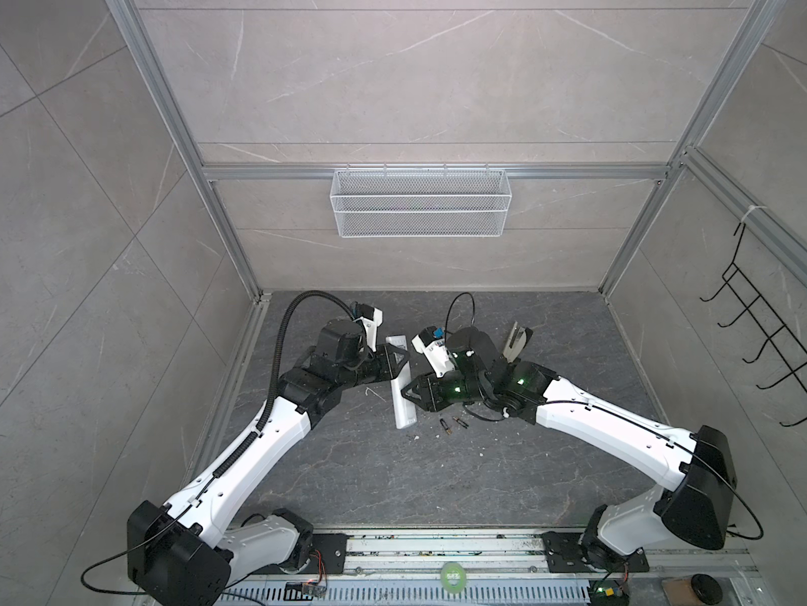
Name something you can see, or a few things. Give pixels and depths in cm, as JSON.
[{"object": "small white bent wire", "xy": [367, 388], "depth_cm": 99.9}, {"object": "aluminium mounting rail", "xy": [400, 556], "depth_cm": 76.0}]
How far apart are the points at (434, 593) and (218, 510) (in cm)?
50.7
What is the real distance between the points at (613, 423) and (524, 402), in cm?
11.3
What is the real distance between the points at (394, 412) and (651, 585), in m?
0.608
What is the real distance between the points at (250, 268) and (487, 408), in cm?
95.1
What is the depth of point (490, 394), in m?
0.562
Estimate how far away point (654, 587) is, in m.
0.719
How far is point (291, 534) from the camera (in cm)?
62.4
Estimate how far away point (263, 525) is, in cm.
59.4
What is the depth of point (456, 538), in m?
0.783
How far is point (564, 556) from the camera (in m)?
0.742
